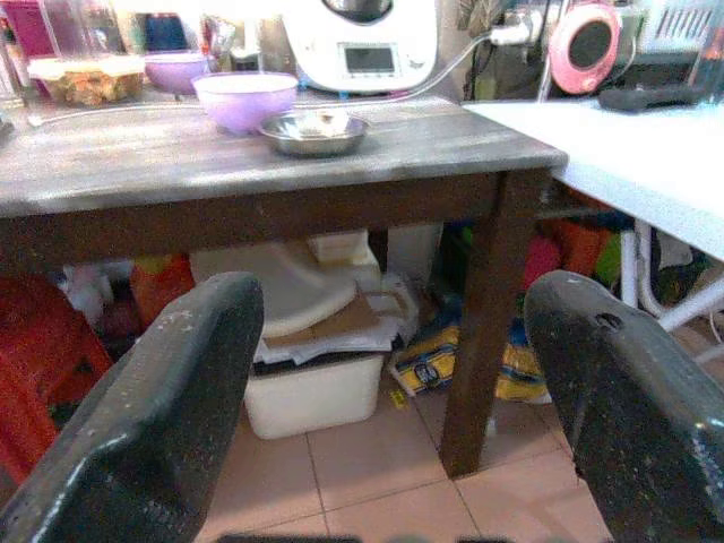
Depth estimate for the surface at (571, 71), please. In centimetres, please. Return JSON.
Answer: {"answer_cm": 83.6}
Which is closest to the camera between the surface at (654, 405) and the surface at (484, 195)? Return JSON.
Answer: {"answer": "surface at (654, 405)"}
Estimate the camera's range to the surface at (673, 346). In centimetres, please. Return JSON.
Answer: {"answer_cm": 6.8}
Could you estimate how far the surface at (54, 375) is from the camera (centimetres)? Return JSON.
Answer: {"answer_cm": 66.7}
